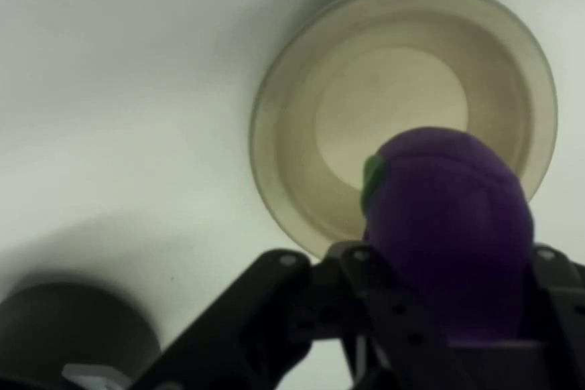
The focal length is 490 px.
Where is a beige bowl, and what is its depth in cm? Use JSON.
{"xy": [415, 56], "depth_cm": 27.0}
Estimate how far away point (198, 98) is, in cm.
26.9
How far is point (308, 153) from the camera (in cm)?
28.1
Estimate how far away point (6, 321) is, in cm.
26.9
